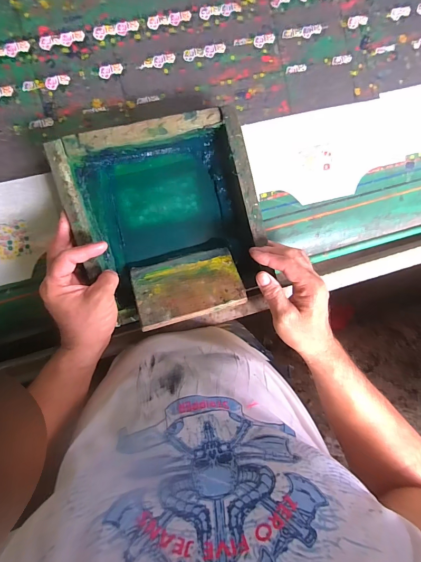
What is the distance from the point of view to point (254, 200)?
43.1 cm

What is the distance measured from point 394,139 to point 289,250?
0.291 metres

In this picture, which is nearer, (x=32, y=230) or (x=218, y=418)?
(x=218, y=418)

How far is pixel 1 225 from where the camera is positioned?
438mm

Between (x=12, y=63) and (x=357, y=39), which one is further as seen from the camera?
(x=357, y=39)

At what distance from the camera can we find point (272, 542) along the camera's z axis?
0.222 metres

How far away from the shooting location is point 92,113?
1.447ft

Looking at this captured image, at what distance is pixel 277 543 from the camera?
8.73 inches

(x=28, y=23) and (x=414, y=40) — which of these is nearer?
(x=28, y=23)

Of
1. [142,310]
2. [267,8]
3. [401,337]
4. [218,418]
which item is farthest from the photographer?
[401,337]

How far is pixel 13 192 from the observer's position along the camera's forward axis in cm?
43.7

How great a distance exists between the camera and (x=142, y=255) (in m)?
0.461

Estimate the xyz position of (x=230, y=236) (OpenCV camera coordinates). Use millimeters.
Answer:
(30, -67, 469)

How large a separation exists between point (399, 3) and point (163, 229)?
51.4 centimetres

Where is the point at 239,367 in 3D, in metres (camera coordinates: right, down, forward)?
(0.036, 0.107, 0.386)

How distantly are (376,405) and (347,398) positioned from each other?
0.124 ft

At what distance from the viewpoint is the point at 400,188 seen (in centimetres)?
51.3

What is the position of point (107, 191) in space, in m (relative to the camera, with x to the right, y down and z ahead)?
(-0.147, -0.127, 0.444)

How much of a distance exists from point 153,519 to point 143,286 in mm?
262

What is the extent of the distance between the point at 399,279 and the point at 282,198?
59.00 inches

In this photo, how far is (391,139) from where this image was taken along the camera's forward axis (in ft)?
1.669

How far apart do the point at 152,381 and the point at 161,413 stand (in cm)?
3.9

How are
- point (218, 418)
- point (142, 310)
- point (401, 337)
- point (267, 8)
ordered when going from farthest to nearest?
point (401, 337) → point (267, 8) → point (142, 310) → point (218, 418)
